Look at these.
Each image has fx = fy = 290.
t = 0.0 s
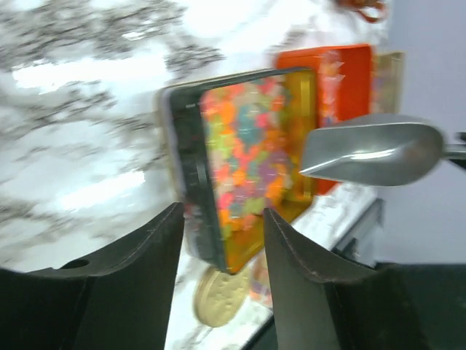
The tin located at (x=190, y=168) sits 92 millimetres from the gripper's fingertips.
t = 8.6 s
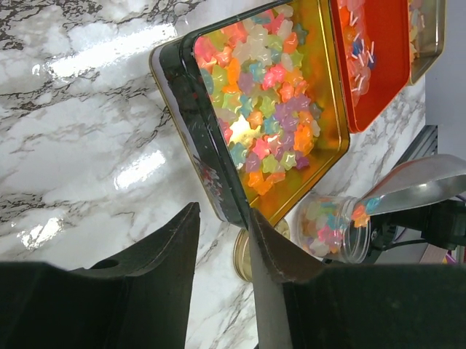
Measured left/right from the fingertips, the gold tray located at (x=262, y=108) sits 34 millimetres to the right.
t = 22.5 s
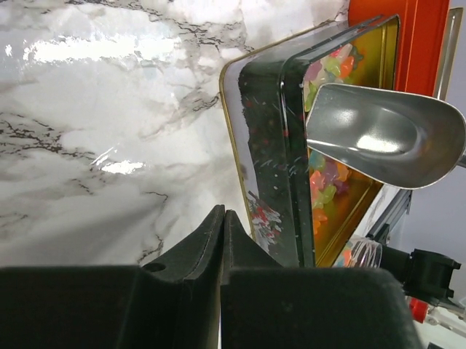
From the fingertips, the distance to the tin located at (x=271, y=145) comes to 52 millimetres.
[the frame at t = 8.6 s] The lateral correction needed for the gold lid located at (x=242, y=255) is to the right.
